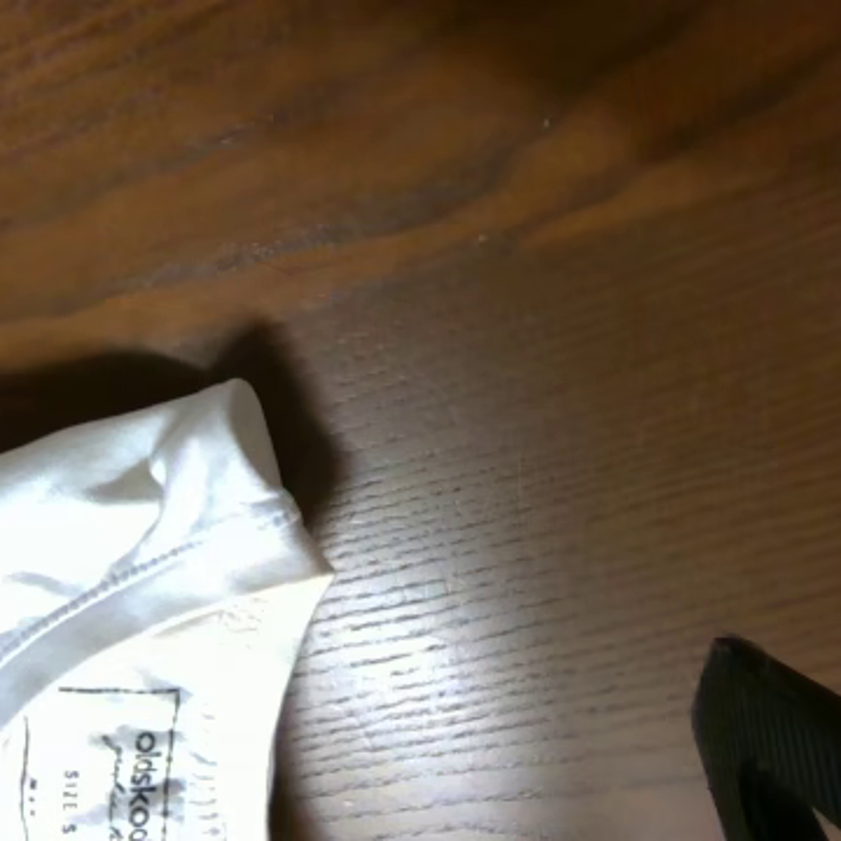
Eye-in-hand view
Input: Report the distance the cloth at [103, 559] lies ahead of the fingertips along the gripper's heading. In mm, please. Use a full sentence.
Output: Measured along the approach axis, the fingertips are short of the cloth at [103, 559] by 79 mm.
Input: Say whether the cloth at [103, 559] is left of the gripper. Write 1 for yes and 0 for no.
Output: 1
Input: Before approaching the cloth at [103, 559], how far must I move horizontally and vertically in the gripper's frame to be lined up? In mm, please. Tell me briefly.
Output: Move the gripper 53 mm left and 35 mm down.
